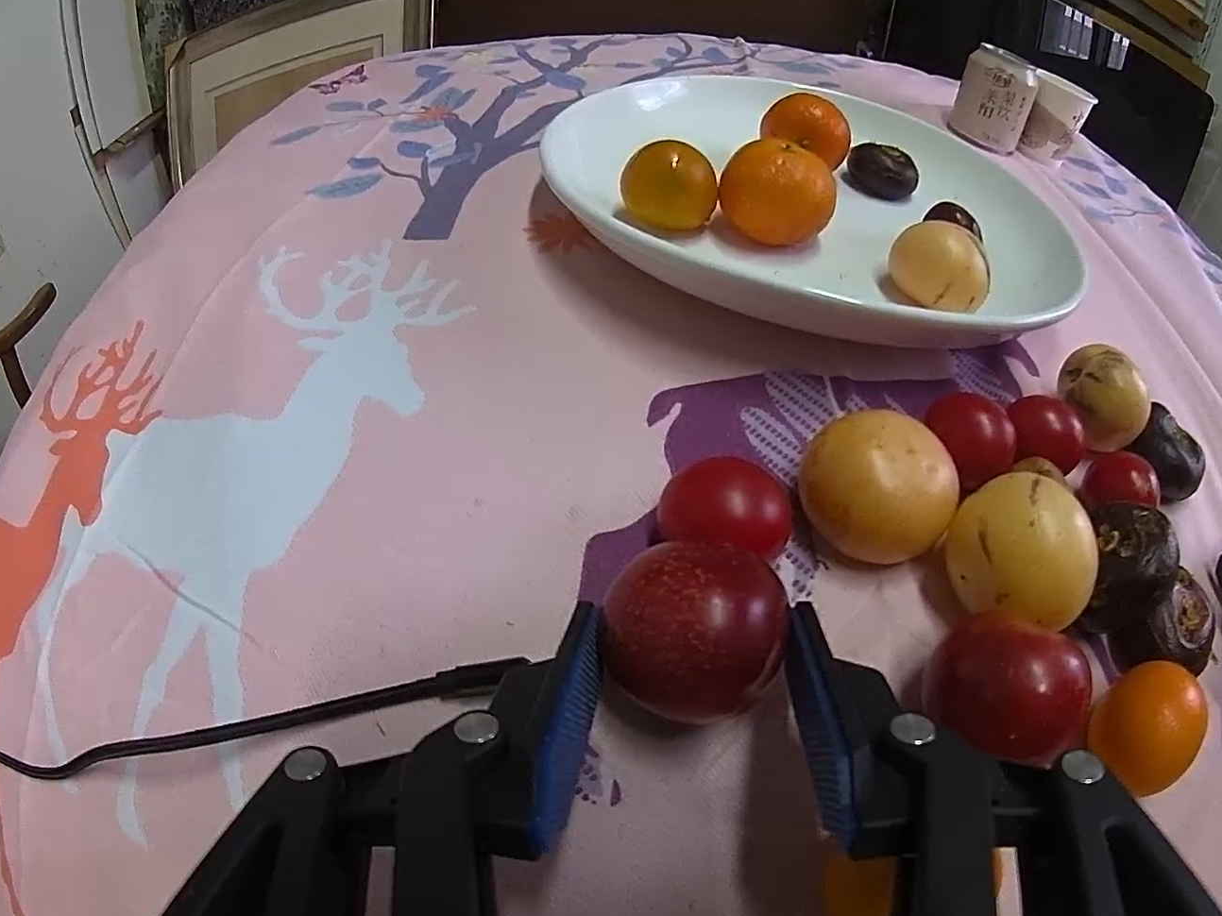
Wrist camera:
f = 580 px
Q1. Considering only width, is the red fruit located at column 692, row 636 narrow enough to pass between fingers opened to 50 millimeters?
A. No B. Yes
A1. B. Yes

Q2. So to get the white plate located at column 787, row 296 to the red fruit located at column 692, row 636, are we moving it closer to the camera or farther from the camera?
A. farther B. closer
A2. B. closer

Q3. To put the white plate located at column 787, row 296 at the red fruit located at column 692, row 636, which way in the frame must it move? Pick up or down.
A. down B. up
A3. A. down

